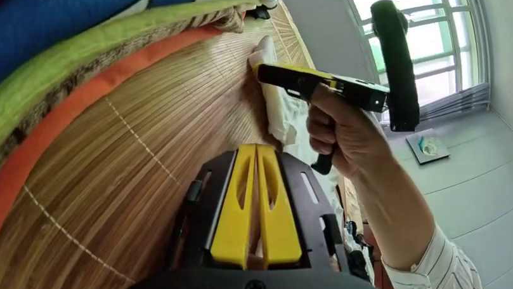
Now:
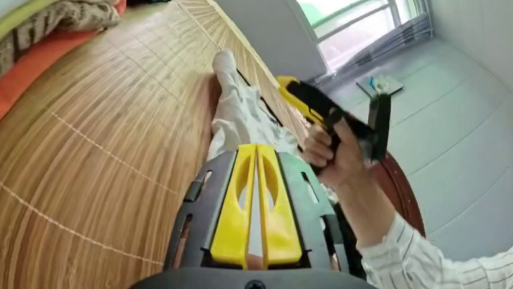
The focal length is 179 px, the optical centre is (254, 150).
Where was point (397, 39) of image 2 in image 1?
[455, 105]
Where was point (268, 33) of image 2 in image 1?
[336, 68]
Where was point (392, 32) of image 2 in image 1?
[452, 97]
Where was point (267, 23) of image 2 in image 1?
[337, 58]
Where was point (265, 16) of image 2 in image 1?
[337, 50]
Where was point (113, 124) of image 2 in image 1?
[226, 116]
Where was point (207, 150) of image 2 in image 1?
hidden
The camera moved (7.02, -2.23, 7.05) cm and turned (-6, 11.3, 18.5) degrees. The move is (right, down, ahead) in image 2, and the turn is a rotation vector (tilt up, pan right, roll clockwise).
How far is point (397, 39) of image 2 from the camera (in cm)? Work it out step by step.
In image 1: (455, 105)
Lens distortion: too large to triangulate
Depth by eye ≈ 259.7 cm
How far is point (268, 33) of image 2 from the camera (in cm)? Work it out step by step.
In image 1: (336, 68)
Lens distortion: too large to triangulate
Depth by eye ≈ 266.3 cm
